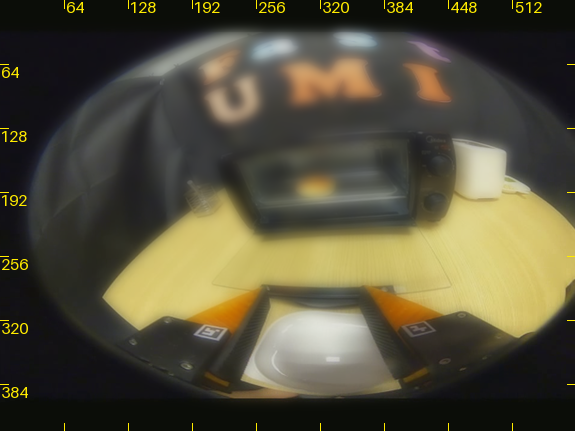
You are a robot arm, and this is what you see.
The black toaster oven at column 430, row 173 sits 229 mm from the camera.
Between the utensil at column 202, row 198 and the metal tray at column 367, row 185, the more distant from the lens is the utensil.
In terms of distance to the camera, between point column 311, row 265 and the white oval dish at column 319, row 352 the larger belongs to point column 311, row 265.
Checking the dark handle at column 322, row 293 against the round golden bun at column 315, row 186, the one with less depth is the dark handle.
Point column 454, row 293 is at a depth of 164 mm.
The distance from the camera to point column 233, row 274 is 330 mm.
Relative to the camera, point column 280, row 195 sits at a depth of 408 mm.
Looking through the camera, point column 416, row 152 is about 223 mm away.
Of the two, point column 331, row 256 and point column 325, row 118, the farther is point column 325, row 118.
